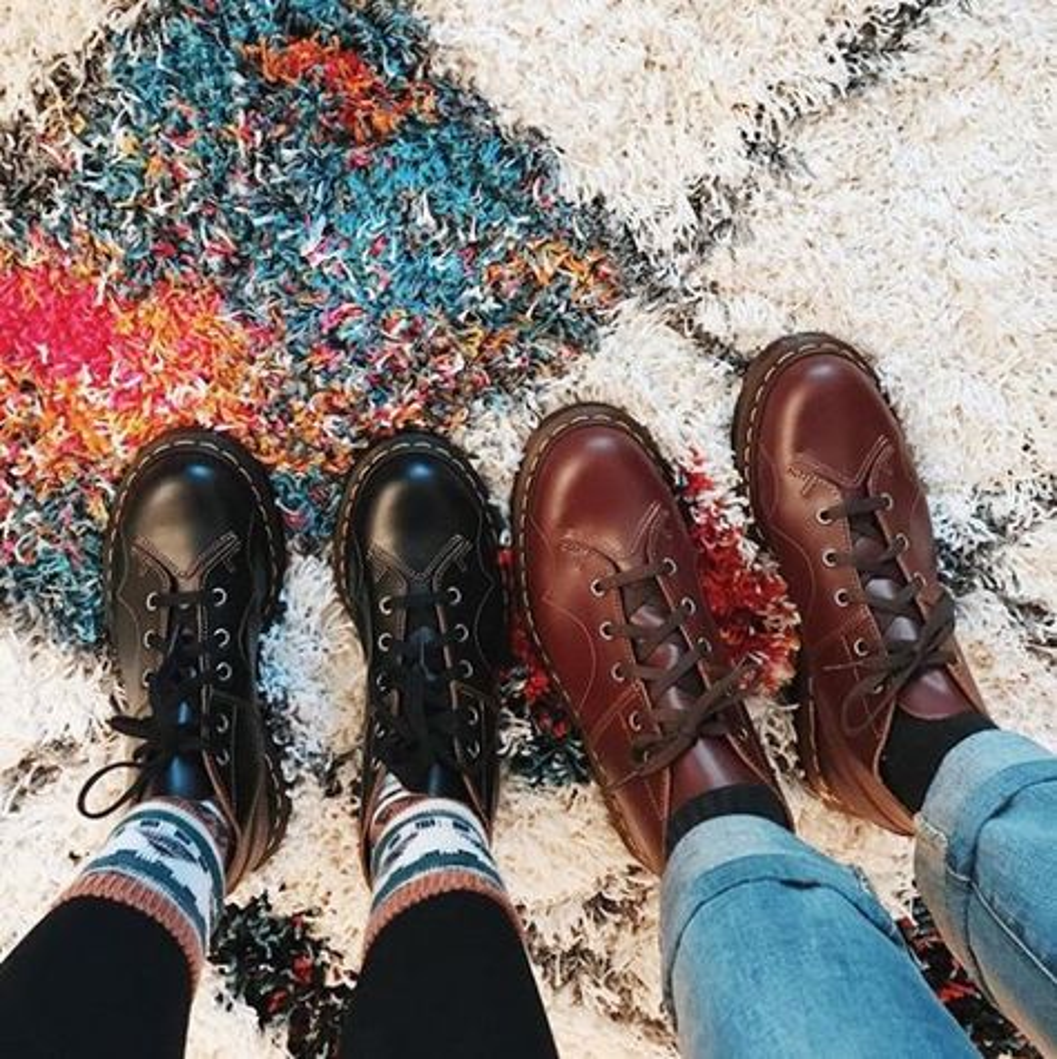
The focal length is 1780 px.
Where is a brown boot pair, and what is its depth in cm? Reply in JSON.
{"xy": [670, 629], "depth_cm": 104.9}
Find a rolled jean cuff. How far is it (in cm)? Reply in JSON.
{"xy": [748, 866], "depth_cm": 88.4}
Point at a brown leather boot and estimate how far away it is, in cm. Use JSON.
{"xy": [850, 562], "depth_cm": 106.1}
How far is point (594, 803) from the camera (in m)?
1.076
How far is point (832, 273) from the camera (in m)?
1.055
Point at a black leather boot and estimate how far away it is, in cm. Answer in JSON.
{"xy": [197, 636], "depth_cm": 104.7}
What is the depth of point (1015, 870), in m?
0.864
